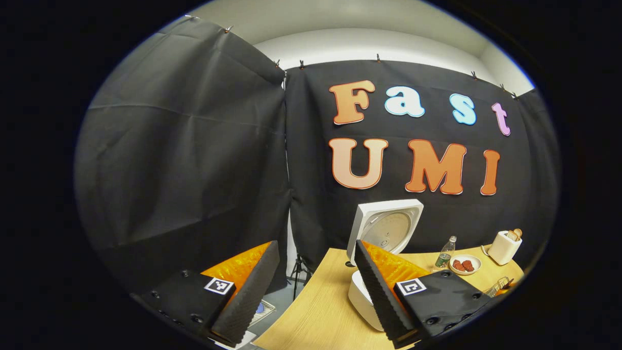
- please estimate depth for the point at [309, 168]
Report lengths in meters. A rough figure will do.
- I'd say 1.07 m.
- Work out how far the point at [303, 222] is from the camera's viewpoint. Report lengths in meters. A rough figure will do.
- 1.11 m from the camera.
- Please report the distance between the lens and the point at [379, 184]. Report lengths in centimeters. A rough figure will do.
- Roughly 87 cm from the viewpoint.
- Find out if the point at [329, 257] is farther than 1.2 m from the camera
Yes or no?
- No.
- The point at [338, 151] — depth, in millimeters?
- Its depth is about 957 mm.
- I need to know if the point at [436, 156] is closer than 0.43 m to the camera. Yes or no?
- No.
